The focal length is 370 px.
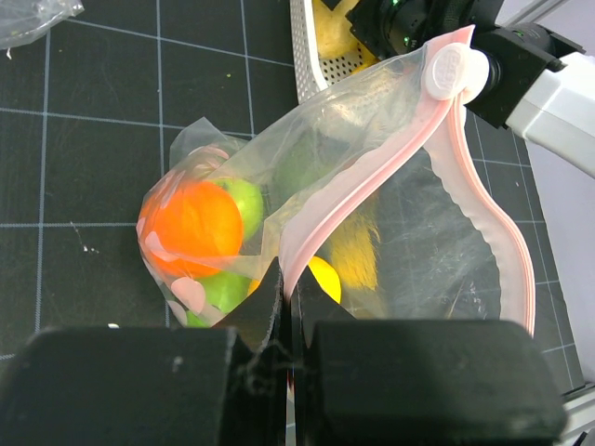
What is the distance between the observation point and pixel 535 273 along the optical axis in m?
0.621

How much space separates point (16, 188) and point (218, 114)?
0.210m

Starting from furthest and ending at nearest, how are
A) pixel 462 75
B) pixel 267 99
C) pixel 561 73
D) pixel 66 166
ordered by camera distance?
pixel 267 99
pixel 66 166
pixel 561 73
pixel 462 75

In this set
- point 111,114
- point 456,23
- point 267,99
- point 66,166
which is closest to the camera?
point 456,23

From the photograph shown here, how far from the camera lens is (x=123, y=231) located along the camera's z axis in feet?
1.139

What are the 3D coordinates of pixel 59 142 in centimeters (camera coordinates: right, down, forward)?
(-22.5, -7.7, 33.9)

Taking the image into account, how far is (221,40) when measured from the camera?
1.459ft

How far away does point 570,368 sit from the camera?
1.994 ft

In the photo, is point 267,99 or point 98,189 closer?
point 98,189

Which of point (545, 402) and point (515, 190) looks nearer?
point (545, 402)

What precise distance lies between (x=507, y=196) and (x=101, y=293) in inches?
24.93

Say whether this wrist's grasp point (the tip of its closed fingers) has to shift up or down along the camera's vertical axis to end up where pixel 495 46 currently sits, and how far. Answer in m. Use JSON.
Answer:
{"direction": "up", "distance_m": 0.149}

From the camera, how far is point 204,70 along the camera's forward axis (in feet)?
1.392

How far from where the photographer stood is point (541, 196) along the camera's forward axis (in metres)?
0.686

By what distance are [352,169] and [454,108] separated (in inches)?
1.41

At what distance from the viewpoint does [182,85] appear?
40.8 cm

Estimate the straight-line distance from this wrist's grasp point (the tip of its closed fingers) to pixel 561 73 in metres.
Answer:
0.242

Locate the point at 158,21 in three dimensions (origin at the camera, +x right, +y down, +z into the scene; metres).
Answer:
(-0.160, -0.232, 0.412)

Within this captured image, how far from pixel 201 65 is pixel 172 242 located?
0.811 feet

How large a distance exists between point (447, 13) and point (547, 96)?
10.4 cm

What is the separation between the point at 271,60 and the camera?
472 millimetres

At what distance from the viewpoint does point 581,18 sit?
667 mm

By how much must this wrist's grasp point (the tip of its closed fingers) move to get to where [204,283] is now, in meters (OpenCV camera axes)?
(-0.066, 0.026, 0.122)

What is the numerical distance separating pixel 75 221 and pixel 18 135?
92 millimetres

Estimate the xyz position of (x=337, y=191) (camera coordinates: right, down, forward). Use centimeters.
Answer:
(1.2, -1.0, 11.2)

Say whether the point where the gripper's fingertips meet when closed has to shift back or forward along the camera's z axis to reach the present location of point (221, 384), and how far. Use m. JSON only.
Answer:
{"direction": "back", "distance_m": 0.115}
